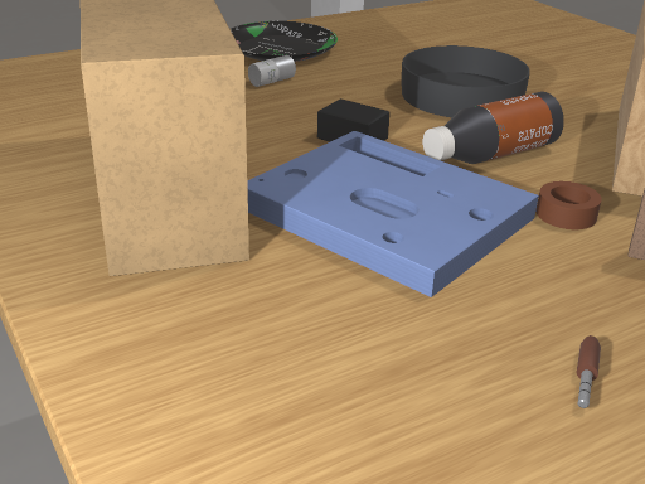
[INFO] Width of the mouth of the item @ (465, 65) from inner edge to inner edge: 13.5 cm
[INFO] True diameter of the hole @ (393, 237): 1.6 cm
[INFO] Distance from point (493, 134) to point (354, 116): 13.2 cm
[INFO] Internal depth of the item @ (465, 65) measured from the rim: 3.1 cm
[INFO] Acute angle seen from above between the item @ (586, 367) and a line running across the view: 70 degrees
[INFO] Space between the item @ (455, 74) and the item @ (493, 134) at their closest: 4.1 cm
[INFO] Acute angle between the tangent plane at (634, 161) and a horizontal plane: 90 degrees
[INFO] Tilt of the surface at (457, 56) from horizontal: 88 degrees
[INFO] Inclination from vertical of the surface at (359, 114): 89 degrees
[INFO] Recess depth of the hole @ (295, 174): 0.4 cm
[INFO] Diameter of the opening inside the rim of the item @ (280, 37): 14.1 cm
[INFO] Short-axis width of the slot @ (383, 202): 3.3 cm
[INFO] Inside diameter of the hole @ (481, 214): 1.9 cm
